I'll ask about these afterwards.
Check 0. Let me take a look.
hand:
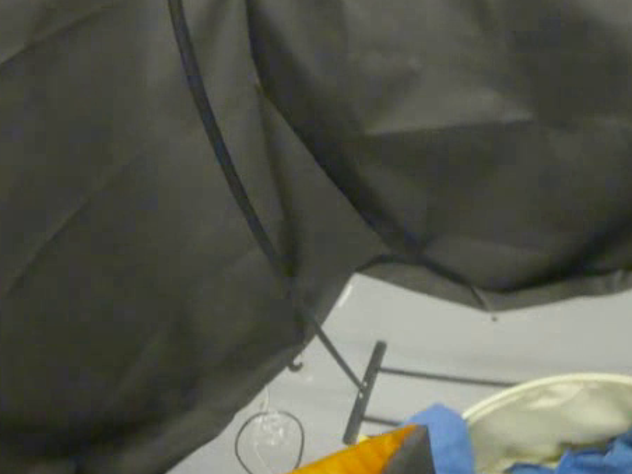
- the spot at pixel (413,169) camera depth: 1.2 m
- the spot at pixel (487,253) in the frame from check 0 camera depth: 1.2 m
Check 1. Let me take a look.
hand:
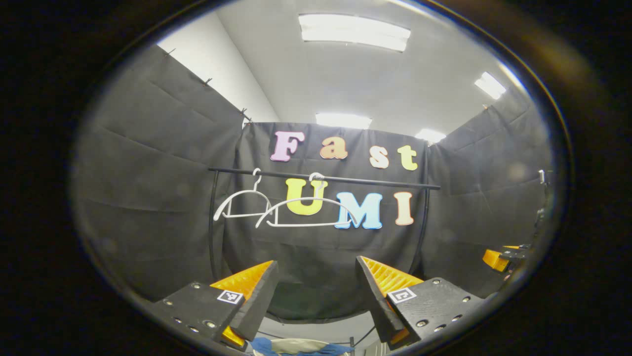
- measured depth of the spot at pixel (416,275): 0.7 m
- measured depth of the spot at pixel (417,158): 1.0 m
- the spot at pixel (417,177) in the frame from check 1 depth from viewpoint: 1.0 m
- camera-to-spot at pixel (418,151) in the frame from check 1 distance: 1.0 m
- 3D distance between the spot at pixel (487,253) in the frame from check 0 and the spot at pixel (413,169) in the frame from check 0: 0.4 m
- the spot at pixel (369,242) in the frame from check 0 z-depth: 1.5 m
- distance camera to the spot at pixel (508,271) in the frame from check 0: 1.2 m
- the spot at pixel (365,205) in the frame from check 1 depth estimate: 1.0 m
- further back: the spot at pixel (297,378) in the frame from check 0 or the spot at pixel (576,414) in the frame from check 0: the spot at pixel (297,378) in the frame from check 0
